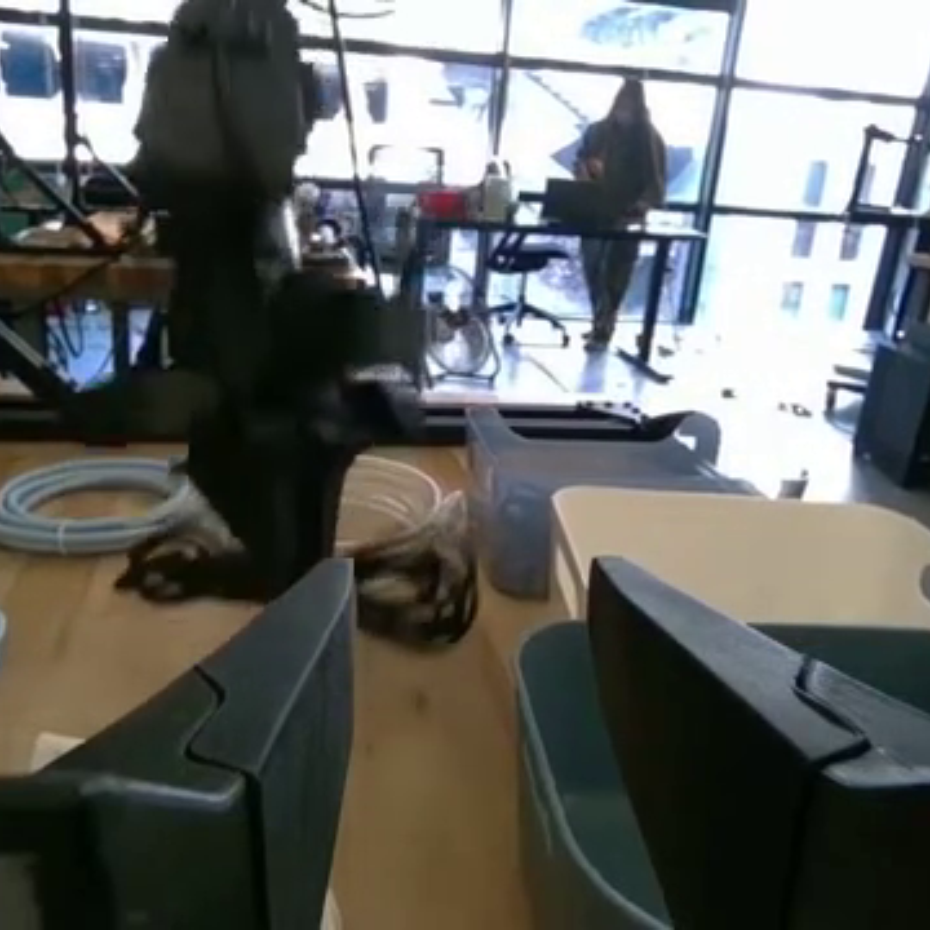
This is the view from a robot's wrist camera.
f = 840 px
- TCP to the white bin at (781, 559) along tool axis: 31.8 cm
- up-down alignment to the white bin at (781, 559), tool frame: down by 15.7 cm
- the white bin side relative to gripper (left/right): right
